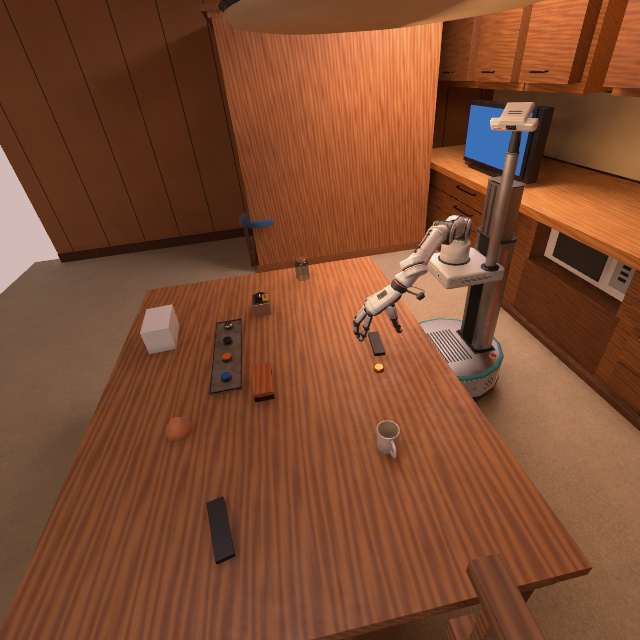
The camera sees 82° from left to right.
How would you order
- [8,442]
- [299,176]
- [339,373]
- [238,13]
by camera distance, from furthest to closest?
[299,176] → [8,442] → [339,373] → [238,13]

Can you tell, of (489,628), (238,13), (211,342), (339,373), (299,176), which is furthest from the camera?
(299,176)

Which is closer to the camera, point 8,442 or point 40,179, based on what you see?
point 8,442

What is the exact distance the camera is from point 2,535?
6.110 feet

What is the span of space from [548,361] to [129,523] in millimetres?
2641

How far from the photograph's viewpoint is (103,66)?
3779 mm

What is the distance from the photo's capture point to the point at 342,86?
10.579 ft

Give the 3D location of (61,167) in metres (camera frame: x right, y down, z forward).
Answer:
(-2.968, -1.751, 4.202)

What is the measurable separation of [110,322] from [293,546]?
3.164 metres

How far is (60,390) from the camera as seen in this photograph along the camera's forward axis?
2732mm

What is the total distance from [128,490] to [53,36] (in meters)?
4.561

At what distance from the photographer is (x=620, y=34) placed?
191.3cm

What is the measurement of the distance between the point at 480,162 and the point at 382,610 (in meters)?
3.504

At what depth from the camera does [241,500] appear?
1.136 metres

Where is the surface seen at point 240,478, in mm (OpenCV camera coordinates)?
(-260, 519, 1198)

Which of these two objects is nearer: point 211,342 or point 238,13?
point 238,13

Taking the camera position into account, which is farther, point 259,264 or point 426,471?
point 259,264

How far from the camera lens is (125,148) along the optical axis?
421.1 cm

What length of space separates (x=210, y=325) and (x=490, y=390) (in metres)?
1.730

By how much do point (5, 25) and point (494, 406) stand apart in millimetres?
5415

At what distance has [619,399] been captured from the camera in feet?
7.168

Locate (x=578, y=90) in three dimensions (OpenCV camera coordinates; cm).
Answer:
(161.4, -143.3, 228.6)

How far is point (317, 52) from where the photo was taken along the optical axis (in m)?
3.058
